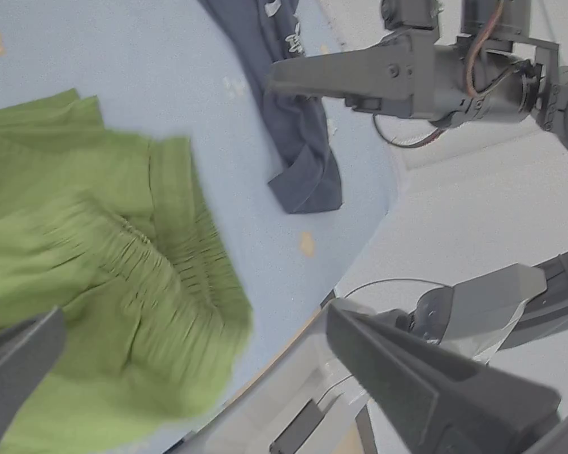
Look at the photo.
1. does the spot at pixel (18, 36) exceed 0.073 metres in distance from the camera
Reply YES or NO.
YES
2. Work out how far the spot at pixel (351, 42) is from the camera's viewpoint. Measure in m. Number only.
0.672
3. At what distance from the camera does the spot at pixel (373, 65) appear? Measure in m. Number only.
0.148
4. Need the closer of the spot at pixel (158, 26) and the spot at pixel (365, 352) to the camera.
spot at pixel (365, 352)
